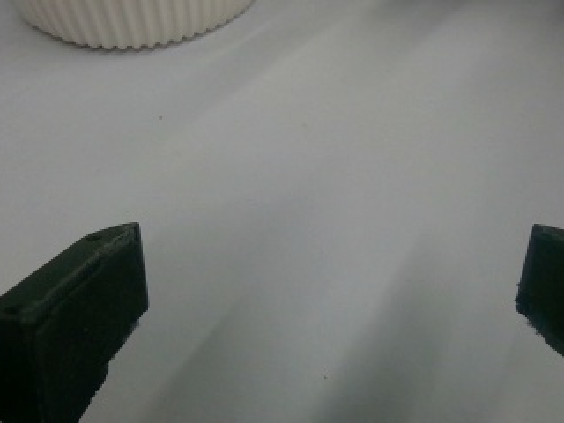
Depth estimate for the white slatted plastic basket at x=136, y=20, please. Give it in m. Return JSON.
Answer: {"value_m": 0.19}
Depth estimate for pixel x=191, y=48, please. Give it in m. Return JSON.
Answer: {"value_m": 0.21}
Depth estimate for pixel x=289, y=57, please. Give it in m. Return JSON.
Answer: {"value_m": 0.22}
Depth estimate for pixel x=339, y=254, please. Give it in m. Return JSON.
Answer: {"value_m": 0.14}
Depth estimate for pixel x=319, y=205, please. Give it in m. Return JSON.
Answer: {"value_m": 0.16}
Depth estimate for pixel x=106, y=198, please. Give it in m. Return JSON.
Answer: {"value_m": 0.15}
